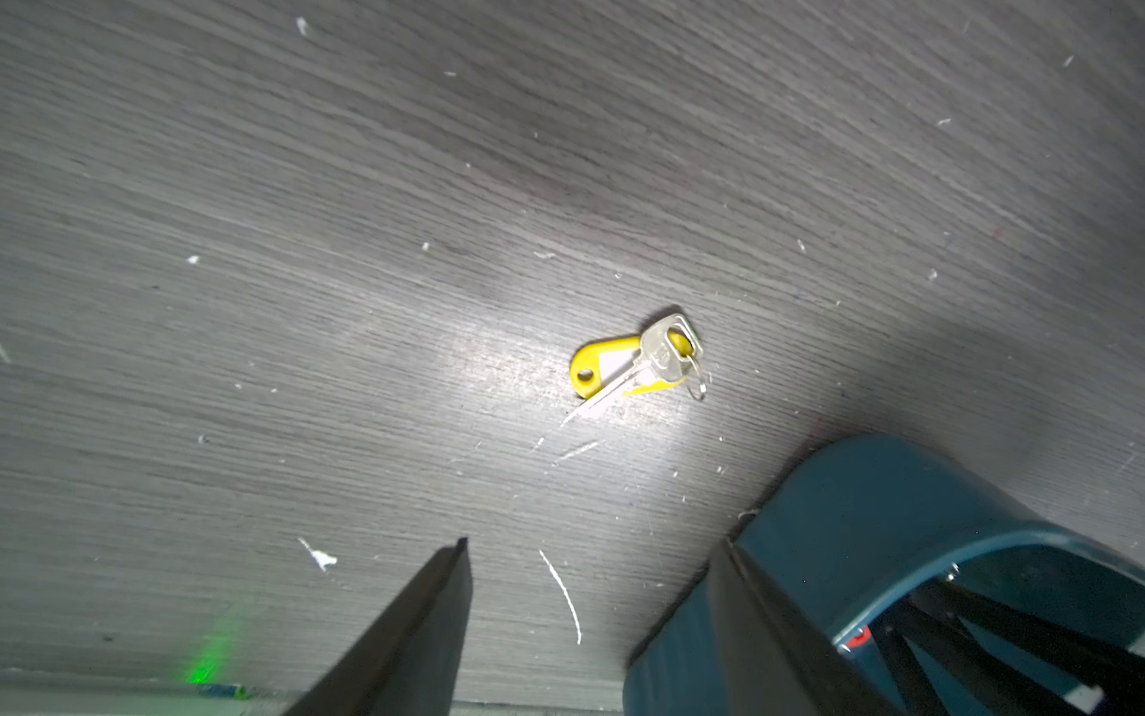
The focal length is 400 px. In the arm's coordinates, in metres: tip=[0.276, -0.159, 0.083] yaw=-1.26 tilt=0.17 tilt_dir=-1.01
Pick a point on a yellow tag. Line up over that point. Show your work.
Yellow tag: at (602, 359)
Going straight down, the gripper lands at: (550, 403)
Offset right in the image ≈ 0.019 m
Offset up in the image ≈ 0.018 m
Image right, in the arm's axes = (cos(yaw), sin(yaw)) = (cos(-1.26), sin(-1.26)) = (0.306, -0.952)
Image up, in the arm's axes = (-sin(yaw), cos(yaw)) = (0.952, 0.306)
Move = offset right · image right + offset up · image up = 0.019 · (0.306, -0.952) + 0.018 · (0.952, 0.306) = (0.023, -0.013) m
Target = tip + move = (0.276, -0.159) + (0.023, -0.013) = (0.299, -0.172) m
Length of the move = √(0.023² + (-0.013)²) = 0.026 m
Lined up already (within 0.02 m)? 0.026 ≥ 0.02, so no
